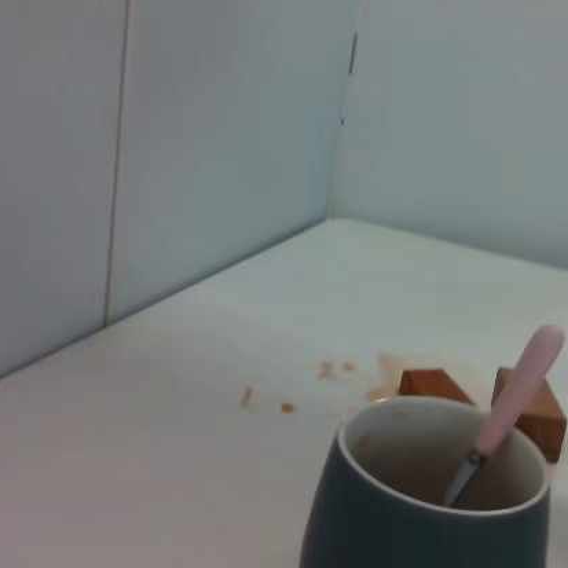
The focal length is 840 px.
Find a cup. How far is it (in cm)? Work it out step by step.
Pixel: (424, 521)
Edge pixels: (319, 482), (549, 482)
Size in pixels = 549 − 319 = 230 px
Actual size ≈ 8.1 cm
Distance from the camera = focal length × actual size ÷ size in pixels = 840 × 8.1 ÷ 230 = 29.6 cm
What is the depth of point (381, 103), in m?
0.922
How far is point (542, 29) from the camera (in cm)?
85.8
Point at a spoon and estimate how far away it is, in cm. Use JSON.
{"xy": [516, 391], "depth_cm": 33.0}
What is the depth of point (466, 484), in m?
0.324
